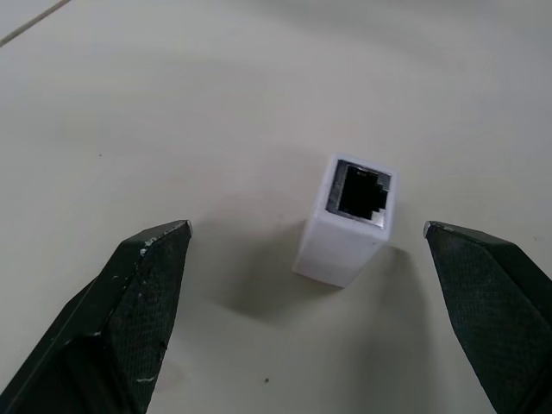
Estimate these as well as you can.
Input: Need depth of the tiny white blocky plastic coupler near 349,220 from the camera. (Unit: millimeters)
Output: Around 82 mm.
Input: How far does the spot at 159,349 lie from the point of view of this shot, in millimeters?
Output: The depth is 75 mm.
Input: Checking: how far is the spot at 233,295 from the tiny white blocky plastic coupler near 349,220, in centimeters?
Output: Somewhere around 4.0 cm.
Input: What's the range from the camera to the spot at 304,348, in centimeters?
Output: The camera is 9.2 cm from the spot at 304,348.
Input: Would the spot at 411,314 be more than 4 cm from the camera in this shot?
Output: Yes
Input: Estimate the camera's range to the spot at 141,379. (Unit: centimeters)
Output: Its depth is about 6.5 cm.
